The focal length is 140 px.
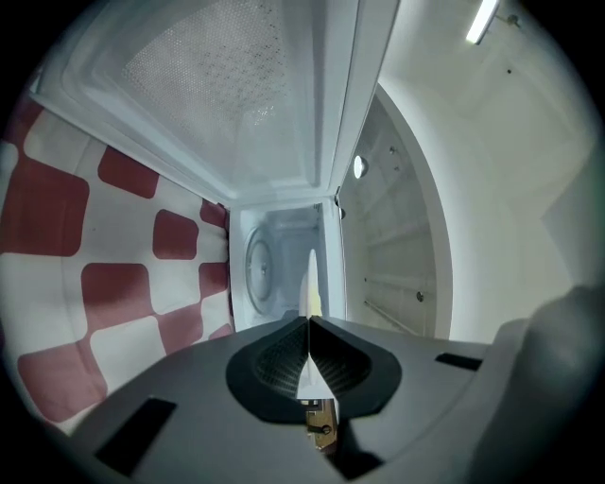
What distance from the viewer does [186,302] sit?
0.18 meters

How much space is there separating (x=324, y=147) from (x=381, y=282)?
5332 millimetres

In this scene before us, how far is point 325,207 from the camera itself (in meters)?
0.28

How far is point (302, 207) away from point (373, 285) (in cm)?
572.6

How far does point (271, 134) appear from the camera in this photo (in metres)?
0.13

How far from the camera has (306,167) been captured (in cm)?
18.2

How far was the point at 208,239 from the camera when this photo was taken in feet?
0.81

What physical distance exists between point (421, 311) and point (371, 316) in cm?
272.0

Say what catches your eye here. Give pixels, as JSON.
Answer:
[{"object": "plate", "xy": [311, 283]}]

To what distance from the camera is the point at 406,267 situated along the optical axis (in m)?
3.21

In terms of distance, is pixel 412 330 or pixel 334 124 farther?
pixel 412 330

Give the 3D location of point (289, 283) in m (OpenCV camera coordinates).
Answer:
(-0.052, 0.141, 0.512)

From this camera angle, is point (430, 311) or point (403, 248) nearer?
point (430, 311)

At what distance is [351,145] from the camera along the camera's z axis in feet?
0.43

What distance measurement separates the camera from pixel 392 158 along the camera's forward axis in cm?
300.5

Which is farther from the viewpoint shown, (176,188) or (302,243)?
(302,243)

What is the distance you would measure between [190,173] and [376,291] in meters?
5.82

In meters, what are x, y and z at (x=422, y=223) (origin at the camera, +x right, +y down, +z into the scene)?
(2.566, -0.465, 2.564)
